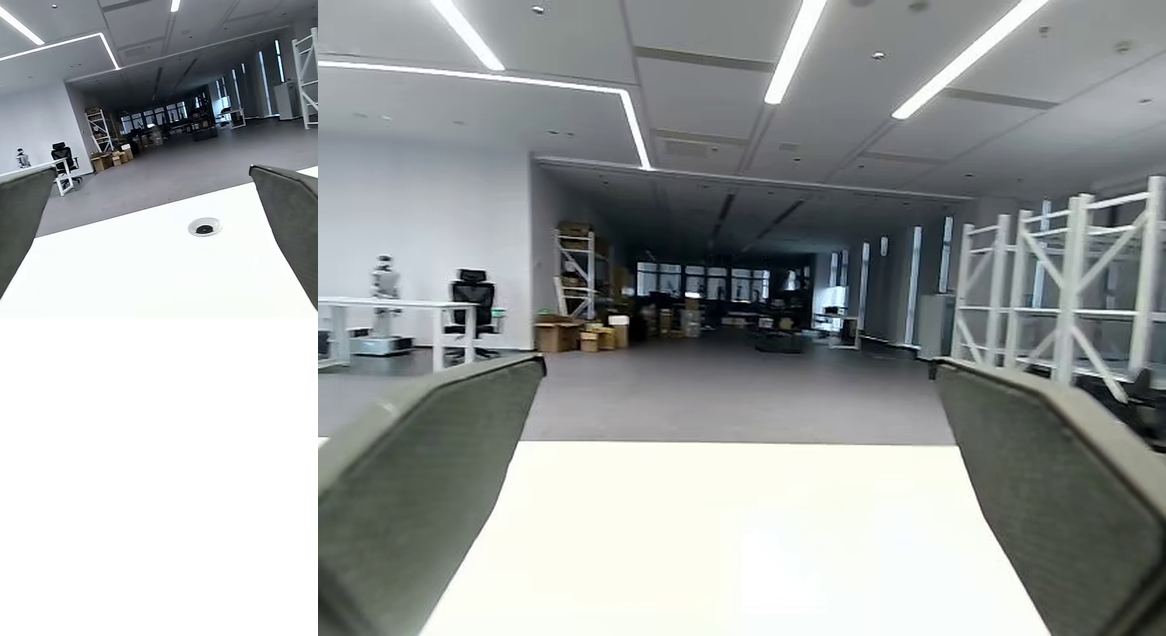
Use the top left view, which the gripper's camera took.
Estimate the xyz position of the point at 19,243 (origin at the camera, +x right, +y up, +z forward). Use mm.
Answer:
(-51, -31, 74)

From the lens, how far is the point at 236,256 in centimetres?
28.0

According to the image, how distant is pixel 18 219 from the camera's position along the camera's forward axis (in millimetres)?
73

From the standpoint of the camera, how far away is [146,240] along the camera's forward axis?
0.39 meters

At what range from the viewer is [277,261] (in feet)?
0.83

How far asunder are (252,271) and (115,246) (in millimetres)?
259

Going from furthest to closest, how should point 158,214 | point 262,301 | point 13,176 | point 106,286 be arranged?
1. point 158,214
2. point 106,286
3. point 262,301
4. point 13,176

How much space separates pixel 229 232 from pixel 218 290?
5.15 inches

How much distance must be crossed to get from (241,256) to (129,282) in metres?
0.17

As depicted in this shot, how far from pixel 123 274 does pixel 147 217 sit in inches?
7.93

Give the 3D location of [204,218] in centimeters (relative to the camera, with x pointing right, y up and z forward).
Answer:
(9.8, -12.8, 42.4)

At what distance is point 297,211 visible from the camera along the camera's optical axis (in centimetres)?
6.3

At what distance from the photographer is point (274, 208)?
0.08 m

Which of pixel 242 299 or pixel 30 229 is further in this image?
pixel 242 299

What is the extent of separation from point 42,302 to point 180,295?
0.679 ft

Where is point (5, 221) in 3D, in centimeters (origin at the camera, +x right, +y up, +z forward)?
(-5.1, -2.1, 6.8)

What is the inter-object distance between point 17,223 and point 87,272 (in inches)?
12.65

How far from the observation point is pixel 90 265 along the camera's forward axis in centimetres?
35.8

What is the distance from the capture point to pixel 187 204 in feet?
1.72

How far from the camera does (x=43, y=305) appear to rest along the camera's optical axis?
28.3 centimetres

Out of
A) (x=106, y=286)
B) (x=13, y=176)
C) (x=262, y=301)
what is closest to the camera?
(x=13, y=176)

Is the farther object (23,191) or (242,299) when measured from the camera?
(242,299)

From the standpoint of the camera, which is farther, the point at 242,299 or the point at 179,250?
the point at 179,250
